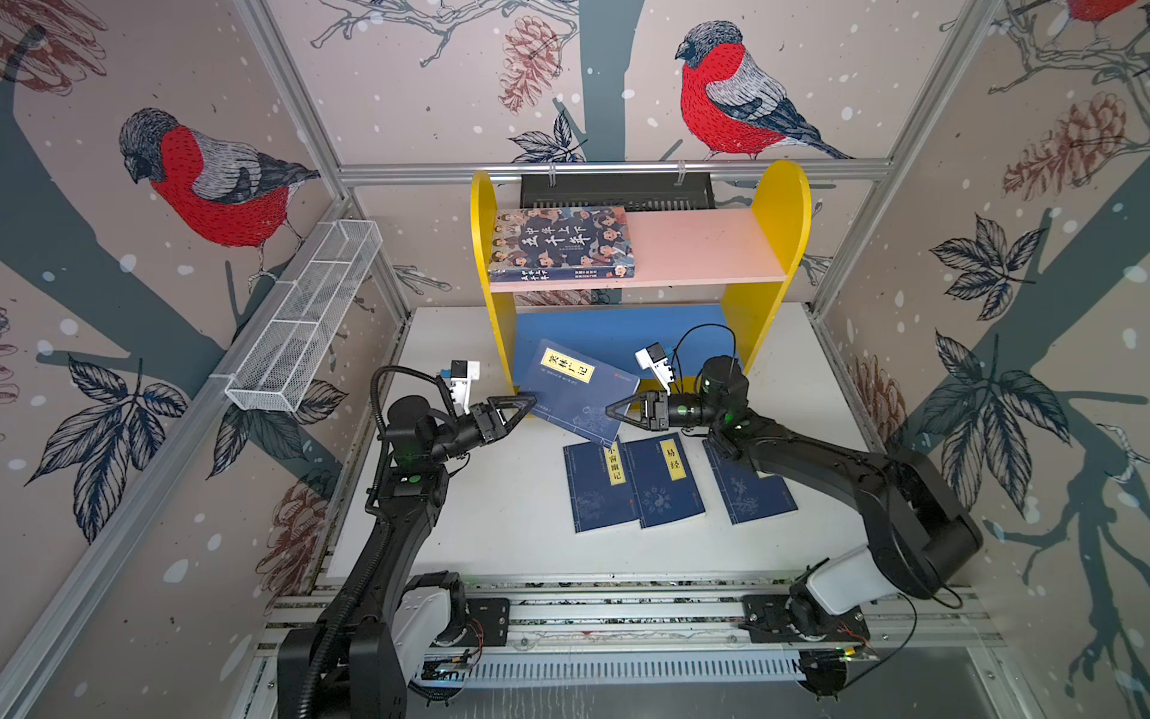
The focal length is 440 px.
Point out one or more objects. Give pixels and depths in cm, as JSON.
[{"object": "large illustrated colourful book", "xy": [541, 243], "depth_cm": 73.0}, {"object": "black vent panel", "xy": [678, 193], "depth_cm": 95.3}, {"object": "aluminium base rail", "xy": [592, 616], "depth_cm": 76.1}]
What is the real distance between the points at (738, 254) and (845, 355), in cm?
59.6
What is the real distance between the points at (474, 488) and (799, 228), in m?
0.763
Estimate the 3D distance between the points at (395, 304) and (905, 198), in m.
1.282
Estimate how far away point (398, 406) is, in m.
0.618
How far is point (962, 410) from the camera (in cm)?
77.5
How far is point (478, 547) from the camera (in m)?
0.827
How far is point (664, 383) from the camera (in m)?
0.722
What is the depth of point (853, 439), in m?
0.985
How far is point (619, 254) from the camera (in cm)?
71.4
